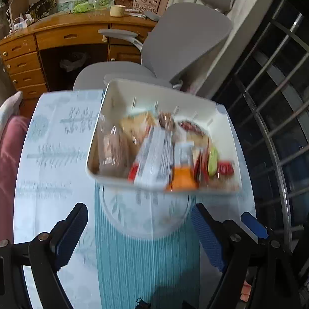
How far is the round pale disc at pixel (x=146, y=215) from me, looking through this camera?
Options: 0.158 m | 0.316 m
0.316 m
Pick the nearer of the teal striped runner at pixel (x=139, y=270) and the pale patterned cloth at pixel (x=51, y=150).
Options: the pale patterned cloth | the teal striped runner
the teal striped runner
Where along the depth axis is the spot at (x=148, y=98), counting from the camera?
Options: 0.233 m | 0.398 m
0.398 m
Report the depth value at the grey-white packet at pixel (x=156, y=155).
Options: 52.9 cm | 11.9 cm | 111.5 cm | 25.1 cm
25.1 cm
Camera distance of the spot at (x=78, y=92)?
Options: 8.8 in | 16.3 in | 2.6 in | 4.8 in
16.3 in
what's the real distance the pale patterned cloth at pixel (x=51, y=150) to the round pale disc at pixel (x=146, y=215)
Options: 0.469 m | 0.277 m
0.277 m
